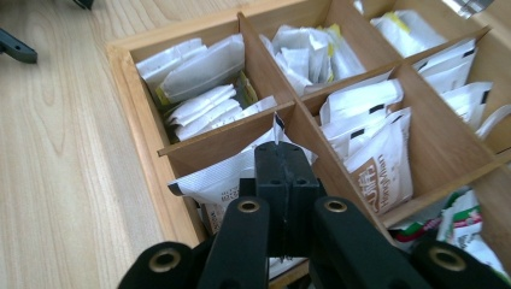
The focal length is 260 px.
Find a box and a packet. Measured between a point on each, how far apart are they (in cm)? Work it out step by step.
Box: at (454, 160), depth ≈ 13.9 cm
Packet: at (210, 69), depth ≈ 15.9 cm
Difference in the image plane ≈ 14.4 cm
Depth difference = 15.9 − 13.9 = 2.0 cm
Distance = √(difference in the image plane² + depth difference²) = √(14.4² + 2.0²) = 14.5 cm
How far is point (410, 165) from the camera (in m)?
0.17
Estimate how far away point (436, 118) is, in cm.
14.2
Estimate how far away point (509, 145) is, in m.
0.16
